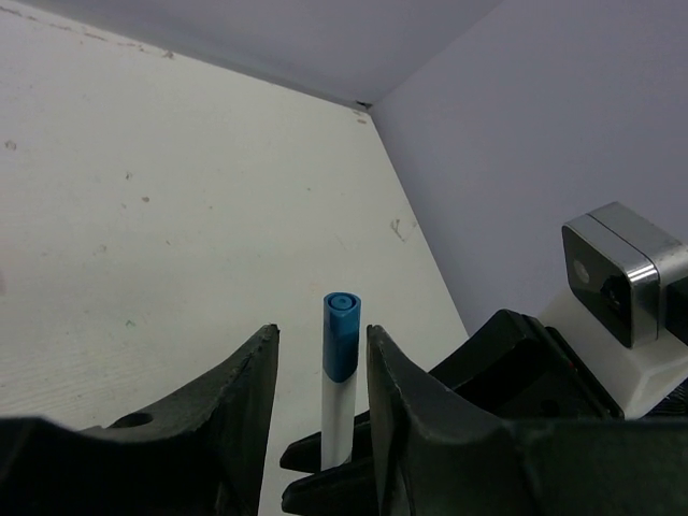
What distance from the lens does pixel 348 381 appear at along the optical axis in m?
0.146

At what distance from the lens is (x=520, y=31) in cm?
73.5

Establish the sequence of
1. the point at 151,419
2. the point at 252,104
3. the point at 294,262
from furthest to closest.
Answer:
1. the point at 252,104
2. the point at 294,262
3. the point at 151,419

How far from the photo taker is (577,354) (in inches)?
6.99

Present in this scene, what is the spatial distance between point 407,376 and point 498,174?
29.77 inches

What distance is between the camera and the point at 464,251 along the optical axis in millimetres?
828

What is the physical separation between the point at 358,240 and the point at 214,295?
0.280 meters

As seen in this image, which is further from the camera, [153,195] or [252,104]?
[252,104]

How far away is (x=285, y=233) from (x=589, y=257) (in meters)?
0.411

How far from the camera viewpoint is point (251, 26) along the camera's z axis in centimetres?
57.2

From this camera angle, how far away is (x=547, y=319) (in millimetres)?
196

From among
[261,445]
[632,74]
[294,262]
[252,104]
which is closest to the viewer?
[261,445]

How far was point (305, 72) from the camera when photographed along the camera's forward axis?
2.354ft

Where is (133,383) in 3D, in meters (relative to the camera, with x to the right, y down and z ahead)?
(-0.171, 0.096, 0.328)

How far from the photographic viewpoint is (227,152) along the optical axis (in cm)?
51.2

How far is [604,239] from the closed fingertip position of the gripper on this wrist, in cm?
10.5

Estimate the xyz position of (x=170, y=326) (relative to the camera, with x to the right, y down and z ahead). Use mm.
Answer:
(-160, 57, 369)

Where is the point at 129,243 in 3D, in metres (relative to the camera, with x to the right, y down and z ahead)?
(-0.198, -0.016, 0.372)

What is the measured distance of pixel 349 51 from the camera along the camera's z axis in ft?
2.335

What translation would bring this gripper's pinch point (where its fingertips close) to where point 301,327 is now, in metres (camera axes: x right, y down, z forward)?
(-0.049, 0.052, 0.336)

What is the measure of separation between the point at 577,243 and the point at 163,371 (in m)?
0.324

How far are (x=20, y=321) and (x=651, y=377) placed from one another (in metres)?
0.367

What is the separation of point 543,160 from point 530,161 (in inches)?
0.85

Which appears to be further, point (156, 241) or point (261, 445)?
point (156, 241)

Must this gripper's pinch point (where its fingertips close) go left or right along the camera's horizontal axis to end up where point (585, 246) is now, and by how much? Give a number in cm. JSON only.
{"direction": "right", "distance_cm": 9.6}

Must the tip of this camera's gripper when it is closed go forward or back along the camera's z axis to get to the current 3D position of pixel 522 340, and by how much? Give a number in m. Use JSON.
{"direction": "forward", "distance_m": 0.026}

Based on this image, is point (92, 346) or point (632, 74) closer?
point (92, 346)
